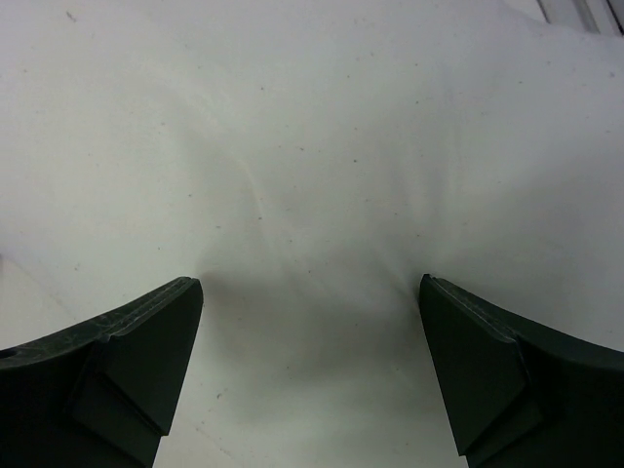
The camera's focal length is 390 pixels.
[request] How far away does point (349, 204) sit from the point where this was shot?
[reply] 5.7 inches, roughly.
[request] If you stretched a string from the pillow @ (312, 147) straight to point (258, 204), how long would it be?
[reply] approx 1.2 inches
[request] How far back from the lens is the pillow @ (312, 147)?
[reply] Maybe 5.6 inches.
